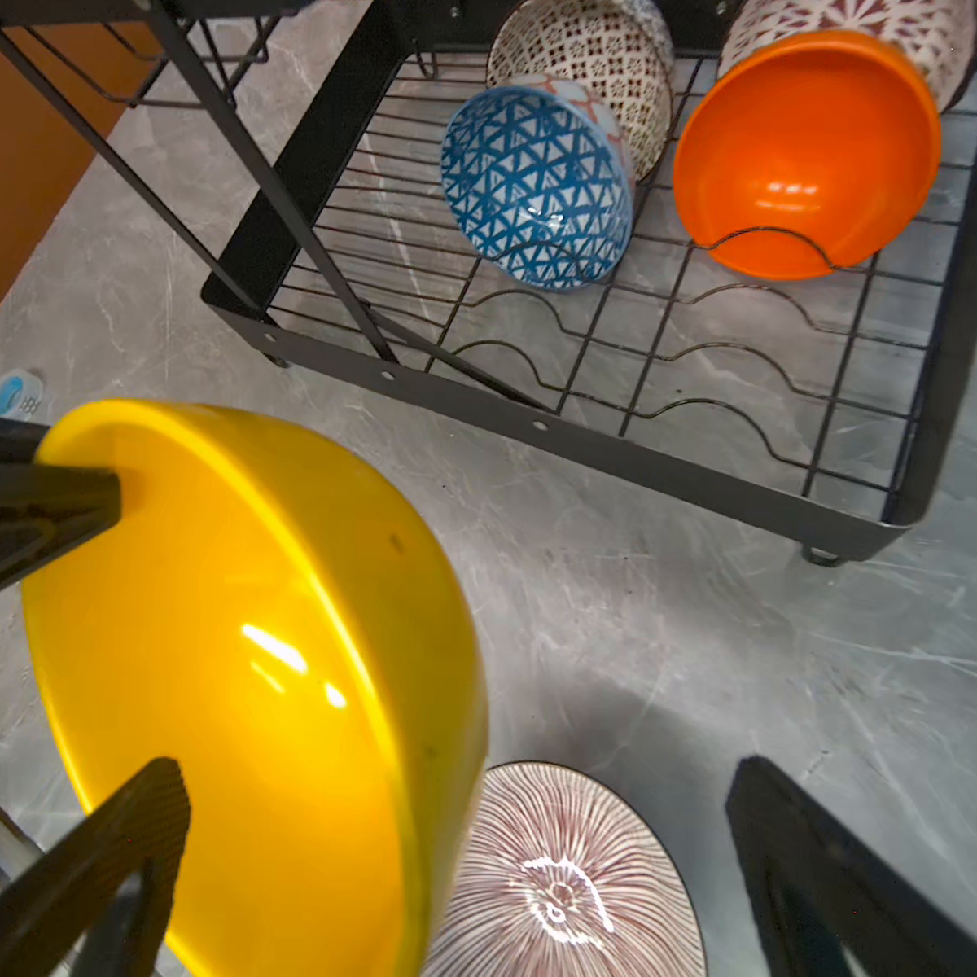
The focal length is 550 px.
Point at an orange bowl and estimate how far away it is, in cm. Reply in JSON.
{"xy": [808, 157], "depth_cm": 29.3}
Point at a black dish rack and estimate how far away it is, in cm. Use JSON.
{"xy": [759, 398], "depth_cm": 30.4}
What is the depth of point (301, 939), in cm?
11.9
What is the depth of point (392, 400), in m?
0.379
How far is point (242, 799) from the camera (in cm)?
13.8
